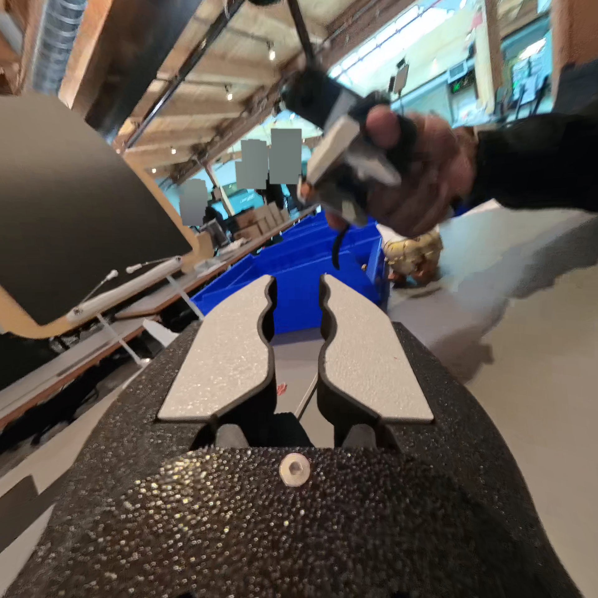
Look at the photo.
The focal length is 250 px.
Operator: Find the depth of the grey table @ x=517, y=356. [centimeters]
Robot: That's 20.3 centimeters.
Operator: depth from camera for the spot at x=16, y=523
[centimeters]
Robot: The spot at x=16, y=523 sits about 27.2 centimeters away.
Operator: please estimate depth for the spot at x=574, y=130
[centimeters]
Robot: Somewhere near 24.3 centimeters.
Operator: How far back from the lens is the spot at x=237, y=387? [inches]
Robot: It's 2.7 inches away.
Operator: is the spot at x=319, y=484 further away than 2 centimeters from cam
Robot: Yes.
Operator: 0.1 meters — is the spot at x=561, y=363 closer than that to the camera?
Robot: No.
